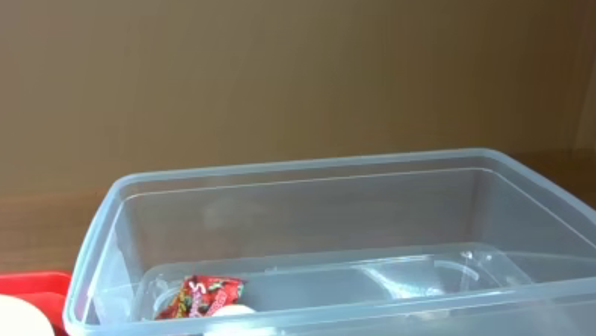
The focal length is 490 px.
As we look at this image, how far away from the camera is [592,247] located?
0.311 metres

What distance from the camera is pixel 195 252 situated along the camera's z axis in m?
0.405

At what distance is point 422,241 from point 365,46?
0.855 feet

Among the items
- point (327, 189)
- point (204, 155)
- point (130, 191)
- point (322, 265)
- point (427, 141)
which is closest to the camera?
point (130, 191)

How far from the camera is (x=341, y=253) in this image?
1.414ft

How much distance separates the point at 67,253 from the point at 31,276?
0.060 m

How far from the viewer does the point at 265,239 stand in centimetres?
41.1

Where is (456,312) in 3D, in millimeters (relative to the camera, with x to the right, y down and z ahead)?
(77, 71, 243)

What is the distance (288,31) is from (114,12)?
7.60 inches

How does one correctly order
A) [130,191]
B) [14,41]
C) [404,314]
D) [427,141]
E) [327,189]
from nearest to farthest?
[404,314] < [130,191] < [327,189] < [14,41] < [427,141]

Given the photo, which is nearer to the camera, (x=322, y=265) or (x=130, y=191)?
(x=130, y=191)

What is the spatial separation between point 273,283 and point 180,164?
0.835 feet

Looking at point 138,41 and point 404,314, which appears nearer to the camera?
point 404,314

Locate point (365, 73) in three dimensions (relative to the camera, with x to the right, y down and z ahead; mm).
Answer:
(80, -114, 606)

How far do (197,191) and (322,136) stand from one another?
28.1 centimetres

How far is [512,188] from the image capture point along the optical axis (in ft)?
1.282

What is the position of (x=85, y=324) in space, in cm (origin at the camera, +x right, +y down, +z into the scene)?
(-10.2, 7.5, 22.5)

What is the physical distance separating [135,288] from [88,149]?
275mm

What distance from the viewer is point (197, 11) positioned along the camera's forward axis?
541mm

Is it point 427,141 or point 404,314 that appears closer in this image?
point 404,314

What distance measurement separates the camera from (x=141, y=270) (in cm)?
38.6

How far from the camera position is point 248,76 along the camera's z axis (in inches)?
22.84

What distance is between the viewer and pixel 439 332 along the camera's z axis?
25.1cm
